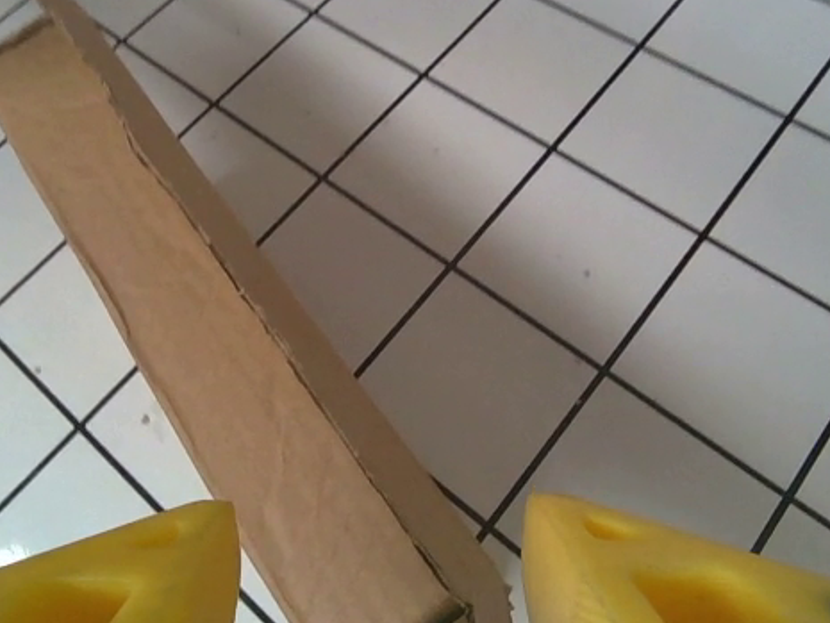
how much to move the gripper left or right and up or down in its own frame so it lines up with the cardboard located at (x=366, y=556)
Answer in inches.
left by 0.1 in, down by 3.2 in
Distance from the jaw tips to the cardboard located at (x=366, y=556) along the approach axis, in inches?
2.7 in
